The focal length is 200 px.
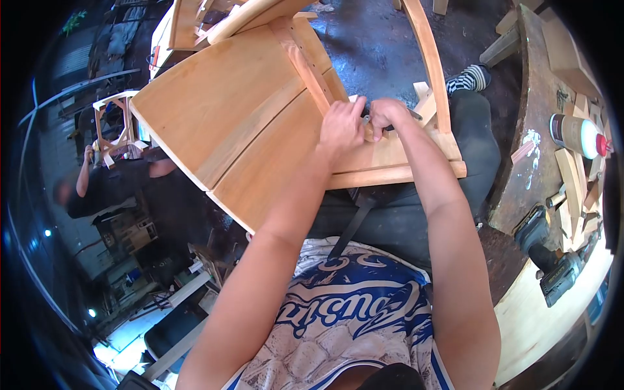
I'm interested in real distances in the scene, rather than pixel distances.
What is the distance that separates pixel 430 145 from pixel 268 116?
11.94 inches

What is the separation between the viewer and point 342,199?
21.21 inches

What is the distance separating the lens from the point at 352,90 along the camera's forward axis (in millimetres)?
822

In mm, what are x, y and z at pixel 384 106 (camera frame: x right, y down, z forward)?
(153, -212, 378)

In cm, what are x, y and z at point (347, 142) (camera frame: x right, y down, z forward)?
(7.1, -13.3, 41.1)

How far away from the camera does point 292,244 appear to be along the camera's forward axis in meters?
0.292

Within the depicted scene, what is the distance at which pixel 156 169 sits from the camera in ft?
4.590

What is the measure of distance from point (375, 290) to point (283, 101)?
39.5 cm

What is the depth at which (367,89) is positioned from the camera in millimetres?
786

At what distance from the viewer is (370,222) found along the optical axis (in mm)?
437

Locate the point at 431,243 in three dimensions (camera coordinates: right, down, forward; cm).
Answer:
(17.1, 5.7, 25.1)

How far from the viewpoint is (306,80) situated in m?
0.415

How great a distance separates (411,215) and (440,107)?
0.267 meters

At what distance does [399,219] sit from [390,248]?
68 mm

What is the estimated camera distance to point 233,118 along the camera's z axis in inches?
11.50

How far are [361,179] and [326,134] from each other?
12.8cm

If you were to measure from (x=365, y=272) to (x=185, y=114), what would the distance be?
0.378 meters

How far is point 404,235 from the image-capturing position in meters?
0.406
